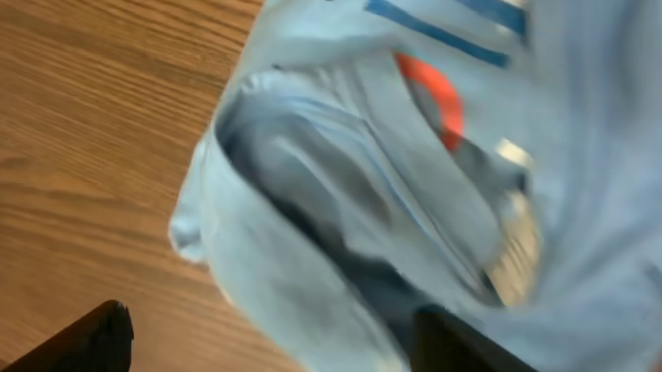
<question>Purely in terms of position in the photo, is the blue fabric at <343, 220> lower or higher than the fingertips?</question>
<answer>The blue fabric at <343, 220> is higher in the photo.</answer>
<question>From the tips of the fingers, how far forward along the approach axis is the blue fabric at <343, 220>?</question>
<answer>2.7 inches in the pointing direction.</answer>
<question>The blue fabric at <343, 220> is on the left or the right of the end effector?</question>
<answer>I'm going with right.</answer>
